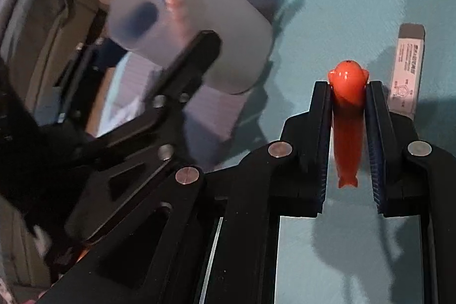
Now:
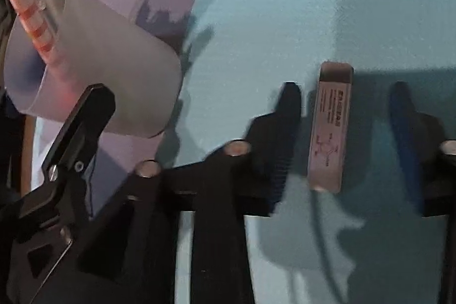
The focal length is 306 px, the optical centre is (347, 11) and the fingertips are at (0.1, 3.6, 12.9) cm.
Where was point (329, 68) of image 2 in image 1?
[406, 28]
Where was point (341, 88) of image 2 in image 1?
[416, 43]
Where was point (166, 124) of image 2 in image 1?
[254, 83]
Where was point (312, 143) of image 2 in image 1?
[391, 87]
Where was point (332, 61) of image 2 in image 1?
[408, 23]
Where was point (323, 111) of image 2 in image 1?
[401, 61]
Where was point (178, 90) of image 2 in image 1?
[268, 52]
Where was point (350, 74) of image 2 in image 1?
[423, 32]
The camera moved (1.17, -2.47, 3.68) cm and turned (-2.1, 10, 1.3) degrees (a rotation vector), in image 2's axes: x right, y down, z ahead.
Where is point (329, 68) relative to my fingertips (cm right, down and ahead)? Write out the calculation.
Match in image 1: (406, 28)
Lens distortion: small
Corrected for the turn = (406, 28) rotated by (2.1, -10, -1.3) degrees = (352, 16)
Shift in y = 16 - 68 = -52 px
Pixels from centre = 16 - 11 = 5 px
Depth = (focal length * move down - pixels from centre * move ahead) / shift = (306 * (-2.47) - 5 * 3.68) / (-52) = (-755.82 - 18.4) / (-52) = -774.22 / (-52) = 14.9 cm
Right of the camera = (x - centre x) * depth / focal length = (329 - 347) * 14.9 / 306 = -0.9 cm
Down from the camera = (y - centre y) * depth / focal length = (68 - 11) * 14.9 / 306 = 2.8 cm
Offset = (right, down, depth) - fingertips = (-0.9, 2.8, 14.9) - (0.1, 3.6, 12.9) = (-1.0, -0.8, 2.0) cm
Would the fingertips close on that exact spot? no
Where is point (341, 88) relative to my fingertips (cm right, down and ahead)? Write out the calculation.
Match in image 1: (416, 43)
Lens distortion: small
Corrected for the turn = (416, 43) rotated by (2.1, -10, -1.3) degrees = (362, 30)
Shift in y = 30 - 88 = -58 px
Pixels from centre = 30 - 11 = 19 px
Depth = (focal length * move down - pixels from centre * move ahead) / shift = (306 * (-2.47) - 19 * 3.68) / (-58) = (-755.82 - 69.92) / (-58) = -825.74 / (-58) = 14.2 cm
Right of the camera = (x - centre x) * depth / focal length = (341 - 347) * 14.2 / 306 = -0.3 cm
Down from the camera = (y - centre y) * depth / focal length = (88 - 11) * 14.2 / 306 = 3.6 cm
Offset = (right, down, depth) - fingertips = (-0.3, 3.6, 14.2) - (0.1, 3.6, 12.9) = (-0.4, 0.0, 1.3) cm
Would the fingertips close on that exact spot? maybe
